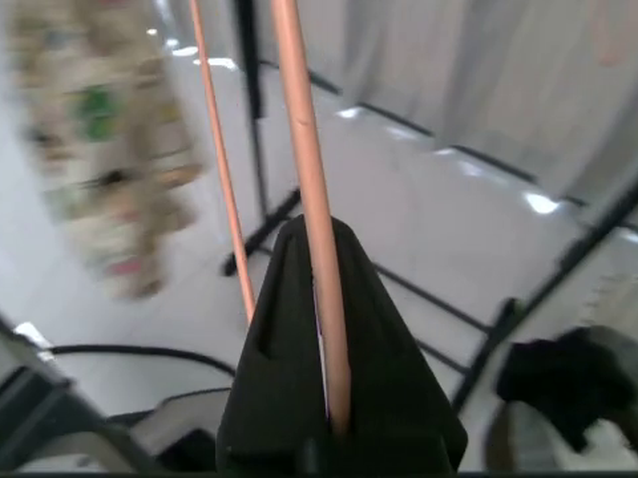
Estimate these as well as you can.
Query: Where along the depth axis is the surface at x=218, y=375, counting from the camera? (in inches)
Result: 43.3 inches.
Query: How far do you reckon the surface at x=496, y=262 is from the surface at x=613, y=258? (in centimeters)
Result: 35.0 centimeters.
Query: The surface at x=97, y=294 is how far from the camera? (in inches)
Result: 47.9 inches.
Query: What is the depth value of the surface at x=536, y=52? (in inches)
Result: 50.6 inches.
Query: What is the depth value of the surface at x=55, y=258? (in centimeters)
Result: 127.9 centimeters.
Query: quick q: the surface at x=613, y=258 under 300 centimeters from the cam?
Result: Yes.
